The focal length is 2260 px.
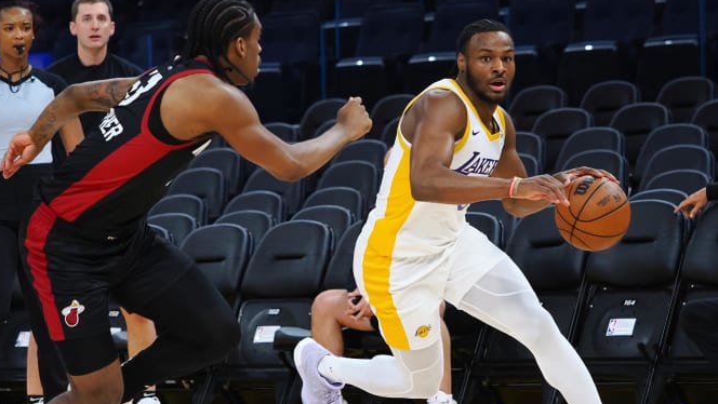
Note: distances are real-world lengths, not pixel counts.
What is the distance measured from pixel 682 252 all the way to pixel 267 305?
2.93 meters

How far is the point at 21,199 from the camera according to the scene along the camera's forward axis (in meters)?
11.0

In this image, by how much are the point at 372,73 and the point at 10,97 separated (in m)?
11.8

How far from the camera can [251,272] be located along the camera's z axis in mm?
14473

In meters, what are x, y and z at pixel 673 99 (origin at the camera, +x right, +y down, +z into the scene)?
(2.72, -0.88, 19.58)

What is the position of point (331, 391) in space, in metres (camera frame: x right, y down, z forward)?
(-0.14, 0.93, 11.10)

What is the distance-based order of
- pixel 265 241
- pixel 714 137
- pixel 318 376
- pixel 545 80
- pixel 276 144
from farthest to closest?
pixel 545 80 > pixel 714 137 > pixel 265 241 > pixel 318 376 > pixel 276 144

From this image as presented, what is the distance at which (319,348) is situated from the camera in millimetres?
11161

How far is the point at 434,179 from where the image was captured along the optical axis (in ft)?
28.6

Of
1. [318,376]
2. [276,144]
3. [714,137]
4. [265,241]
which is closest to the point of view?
[276,144]

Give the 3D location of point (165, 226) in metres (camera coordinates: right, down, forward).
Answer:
(-1.39, 0.17, 16.27)

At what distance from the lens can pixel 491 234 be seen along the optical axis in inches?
528

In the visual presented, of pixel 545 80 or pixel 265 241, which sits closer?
pixel 265 241

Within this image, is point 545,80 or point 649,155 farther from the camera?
point 545,80

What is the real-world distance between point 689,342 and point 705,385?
0.89 ft

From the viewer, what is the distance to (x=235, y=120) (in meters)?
8.01

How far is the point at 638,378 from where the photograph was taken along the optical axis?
12.2 m

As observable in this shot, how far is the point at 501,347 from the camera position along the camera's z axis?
12887 mm

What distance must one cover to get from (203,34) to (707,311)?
4010 millimetres

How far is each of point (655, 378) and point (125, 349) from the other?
3.38 m

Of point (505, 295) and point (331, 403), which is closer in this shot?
point (505, 295)

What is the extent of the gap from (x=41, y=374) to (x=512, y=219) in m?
4.54

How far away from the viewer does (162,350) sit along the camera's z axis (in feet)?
29.2
